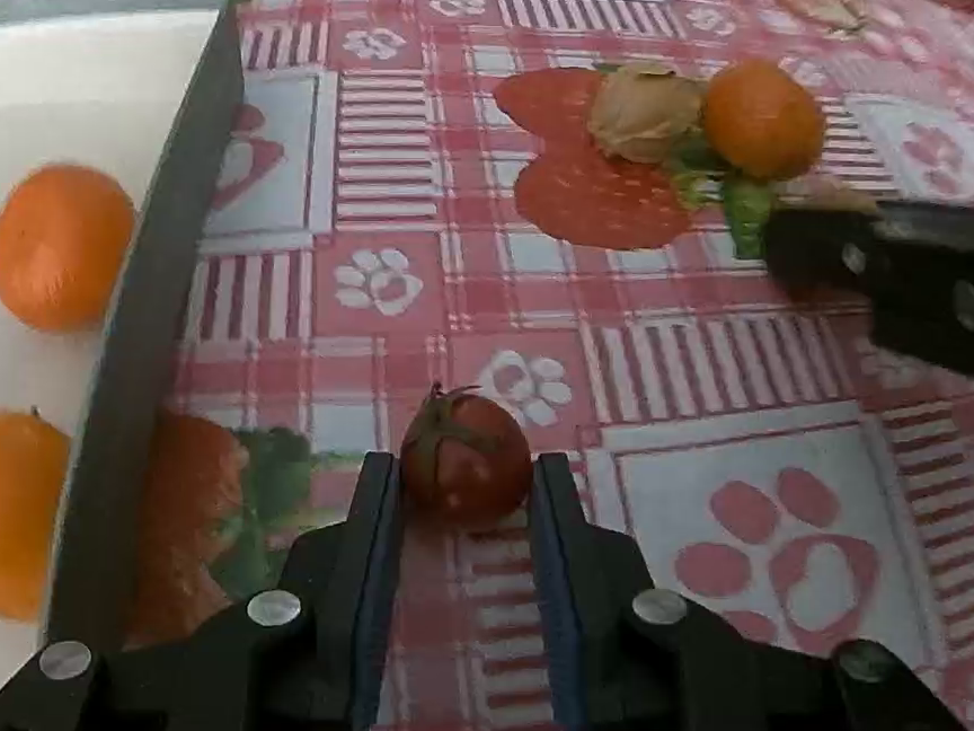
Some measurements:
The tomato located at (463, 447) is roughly 2.1cm across.
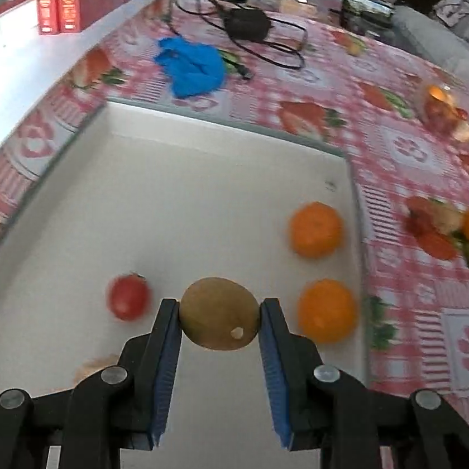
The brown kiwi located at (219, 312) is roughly 2.7cm across.
